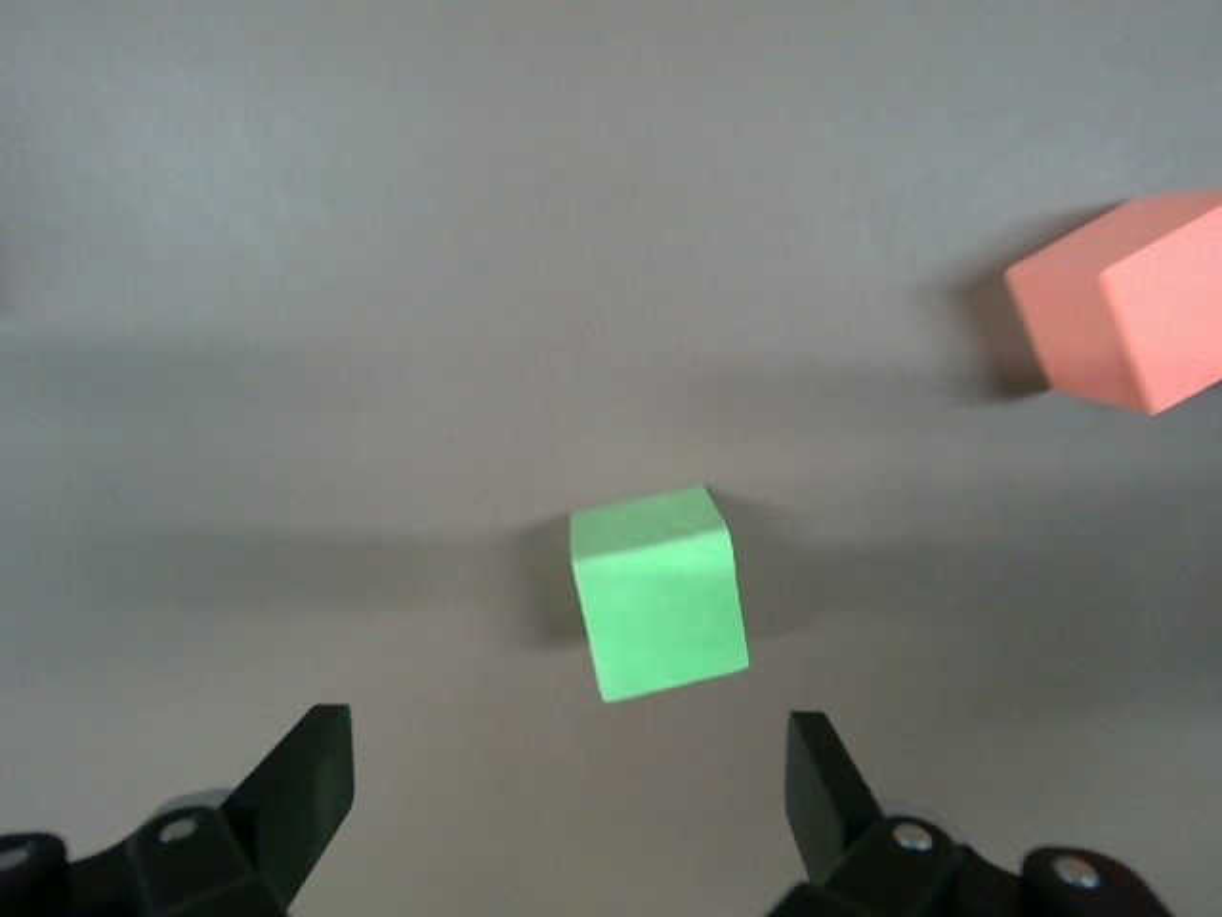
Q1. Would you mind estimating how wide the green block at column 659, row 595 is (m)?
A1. 0.061

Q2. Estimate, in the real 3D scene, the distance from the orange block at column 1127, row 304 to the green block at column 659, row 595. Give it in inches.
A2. 7.6

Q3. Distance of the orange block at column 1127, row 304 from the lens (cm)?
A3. 25.1

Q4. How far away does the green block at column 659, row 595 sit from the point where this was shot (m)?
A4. 0.281

